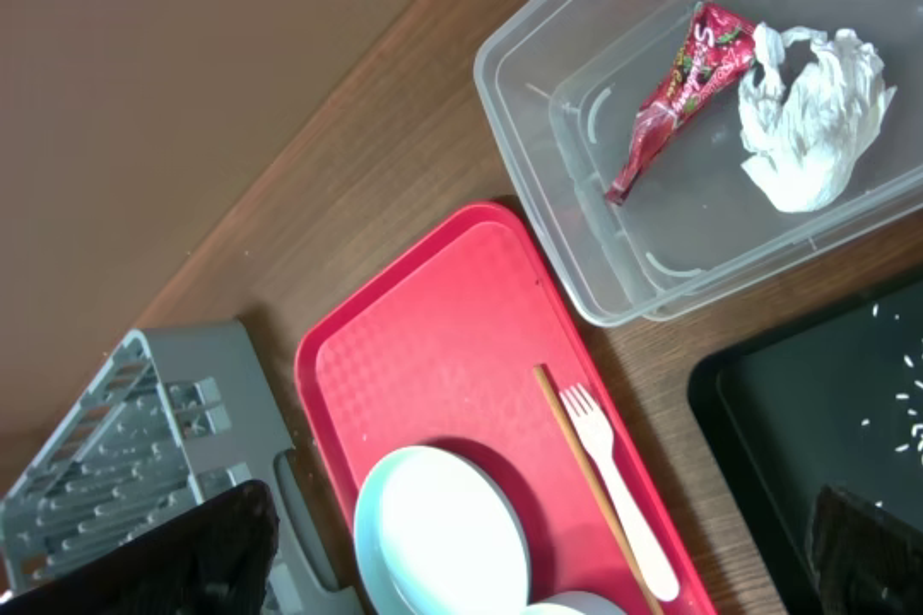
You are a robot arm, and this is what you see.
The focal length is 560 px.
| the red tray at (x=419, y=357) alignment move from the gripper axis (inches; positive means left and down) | [4, 7] |
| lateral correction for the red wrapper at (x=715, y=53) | right |
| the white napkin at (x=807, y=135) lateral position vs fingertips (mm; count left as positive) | -142 |
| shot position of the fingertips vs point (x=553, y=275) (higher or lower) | lower |
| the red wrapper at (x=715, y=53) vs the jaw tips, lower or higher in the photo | higher |
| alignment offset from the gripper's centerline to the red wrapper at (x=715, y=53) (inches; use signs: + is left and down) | [-4, -3] |
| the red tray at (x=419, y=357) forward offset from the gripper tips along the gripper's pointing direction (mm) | 351 |
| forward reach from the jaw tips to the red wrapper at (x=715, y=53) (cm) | 30 |
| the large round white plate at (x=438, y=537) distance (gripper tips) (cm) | 43 |
